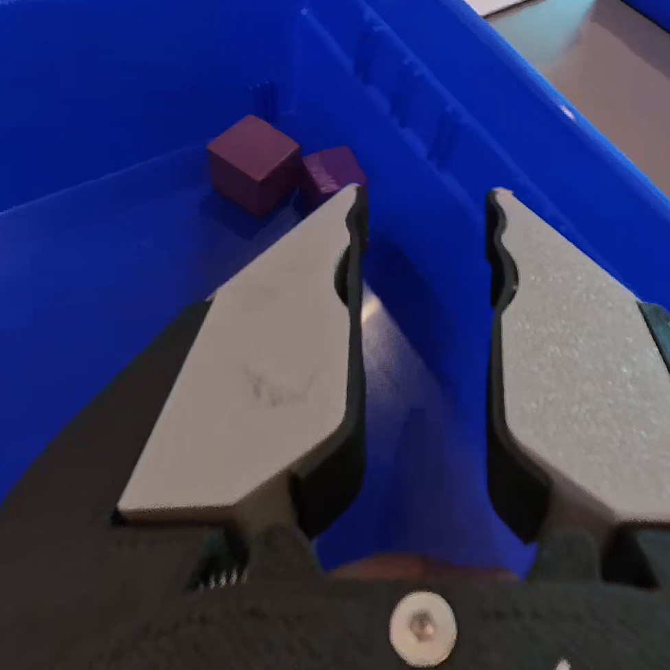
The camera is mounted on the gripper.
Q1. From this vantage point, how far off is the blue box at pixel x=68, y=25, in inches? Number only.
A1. 6.9

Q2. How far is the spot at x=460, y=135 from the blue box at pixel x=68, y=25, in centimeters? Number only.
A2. 12.8

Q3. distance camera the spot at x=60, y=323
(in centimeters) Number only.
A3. 20.8

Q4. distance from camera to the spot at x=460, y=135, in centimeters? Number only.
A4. 16.9

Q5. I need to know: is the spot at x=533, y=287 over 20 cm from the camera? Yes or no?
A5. no

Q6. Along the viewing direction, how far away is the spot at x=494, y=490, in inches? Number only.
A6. 3.2

